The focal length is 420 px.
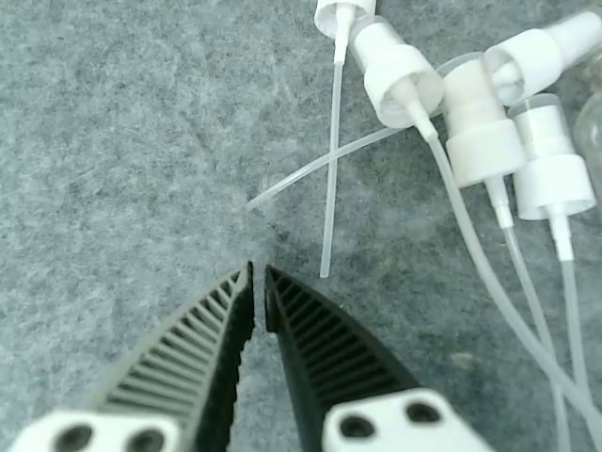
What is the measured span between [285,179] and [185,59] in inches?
2.42

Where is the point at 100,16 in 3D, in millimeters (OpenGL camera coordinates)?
(-79, 85, -168)

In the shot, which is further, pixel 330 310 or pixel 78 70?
pixel 78 70

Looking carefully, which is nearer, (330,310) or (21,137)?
(330,310)

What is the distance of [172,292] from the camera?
0.144 metres

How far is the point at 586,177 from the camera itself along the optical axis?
5.15 inches

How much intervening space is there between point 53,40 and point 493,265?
184 millimetres

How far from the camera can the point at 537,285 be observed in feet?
0.453

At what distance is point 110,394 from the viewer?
0.278ft

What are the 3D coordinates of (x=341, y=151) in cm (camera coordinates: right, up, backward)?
(1.5, 2.8, -15.0)

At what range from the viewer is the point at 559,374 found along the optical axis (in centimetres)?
13.2

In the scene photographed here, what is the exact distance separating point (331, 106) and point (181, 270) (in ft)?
0.259

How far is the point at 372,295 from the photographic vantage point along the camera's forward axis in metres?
0.140

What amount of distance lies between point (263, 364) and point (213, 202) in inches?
2.27

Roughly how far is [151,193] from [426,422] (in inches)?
4.61

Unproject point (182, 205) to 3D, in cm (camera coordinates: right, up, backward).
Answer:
(-4.2, 0.9, -15.0)

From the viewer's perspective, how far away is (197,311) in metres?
0.111

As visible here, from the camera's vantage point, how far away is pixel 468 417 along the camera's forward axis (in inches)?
5.17

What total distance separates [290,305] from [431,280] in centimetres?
5.3

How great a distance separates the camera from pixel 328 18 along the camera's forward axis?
0.526 ft
